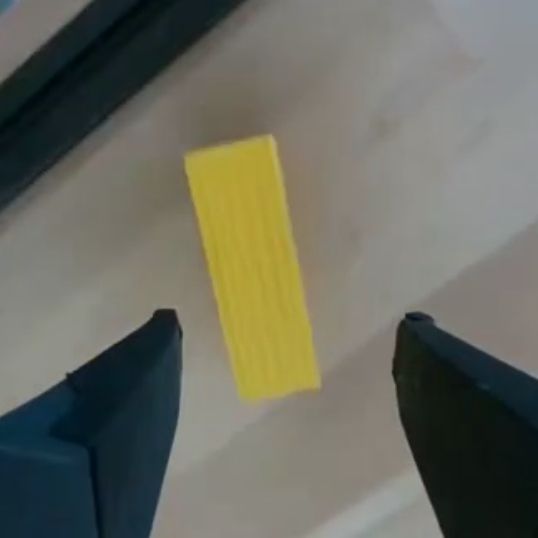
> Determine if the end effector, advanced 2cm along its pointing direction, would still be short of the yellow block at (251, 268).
yes
